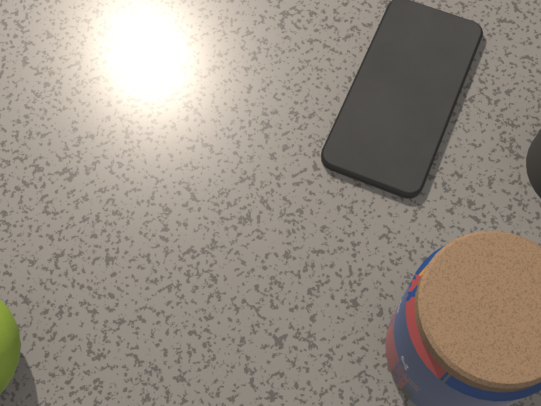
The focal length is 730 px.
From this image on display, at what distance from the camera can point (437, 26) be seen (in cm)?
54.3

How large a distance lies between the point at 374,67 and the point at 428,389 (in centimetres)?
24.2

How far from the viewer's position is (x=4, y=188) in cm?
51.1

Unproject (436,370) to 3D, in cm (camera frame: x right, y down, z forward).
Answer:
(8.2, 8.3, 36.1)

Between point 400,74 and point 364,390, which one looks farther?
point 400,74

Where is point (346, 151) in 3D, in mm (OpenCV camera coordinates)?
(53, -36, 505)

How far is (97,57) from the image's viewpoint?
550mm

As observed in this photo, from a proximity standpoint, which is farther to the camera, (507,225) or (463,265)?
(507,225)

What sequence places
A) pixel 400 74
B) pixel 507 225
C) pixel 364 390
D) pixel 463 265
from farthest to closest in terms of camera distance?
1. pixel 400 74
2. pixel 507 225
3. pixel 364 390
4. pixel 463 265

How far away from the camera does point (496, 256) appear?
36.4cm

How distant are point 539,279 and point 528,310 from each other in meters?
0.018

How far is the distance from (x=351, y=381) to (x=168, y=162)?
195mm

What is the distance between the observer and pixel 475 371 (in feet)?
1.124

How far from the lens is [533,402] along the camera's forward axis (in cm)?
44.6

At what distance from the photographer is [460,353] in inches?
13.62

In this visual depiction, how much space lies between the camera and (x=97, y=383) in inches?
18.02

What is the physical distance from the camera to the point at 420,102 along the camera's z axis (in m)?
0.518

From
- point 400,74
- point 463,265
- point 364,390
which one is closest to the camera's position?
point 463,265

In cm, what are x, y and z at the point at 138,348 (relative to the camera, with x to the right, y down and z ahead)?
(-8.4, 9.2, 46.6)

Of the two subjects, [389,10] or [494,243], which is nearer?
[494,243]

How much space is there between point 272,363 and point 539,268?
0.583 ft

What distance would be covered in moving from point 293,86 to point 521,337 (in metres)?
0.261
